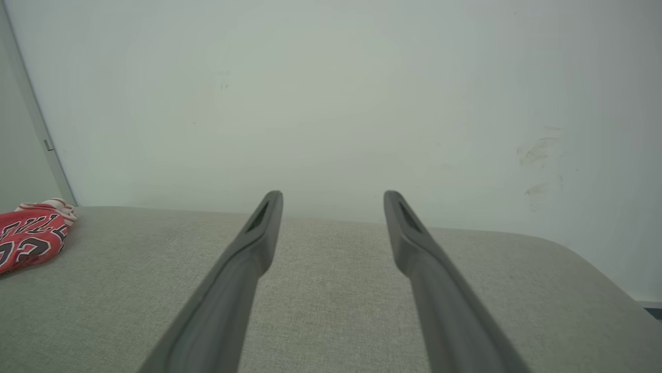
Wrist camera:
The range from the camera to point [527, 84] is 51 cm.
Point [372, 349] is at a depth of 24 cm.
In camera coordinates, point [543, 355] has a depth of 23 cm.
